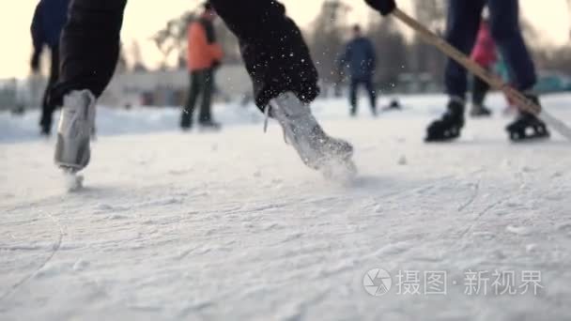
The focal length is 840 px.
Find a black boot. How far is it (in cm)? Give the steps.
Pixel: (528, 126)
Edge pixels: (512, 140), (539, 104)
Span in pixels = sqrt((539 - 512)^2 + (140 - 104)^2) = 45 px
Physical span ≈ 26.0 cm
Depth = focal length * physical span / span in pixels = 840 * 26.0 / 45 = 485.3 cm
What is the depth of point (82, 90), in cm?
363.9
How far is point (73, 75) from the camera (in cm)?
362.8
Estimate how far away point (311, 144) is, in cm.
355.6
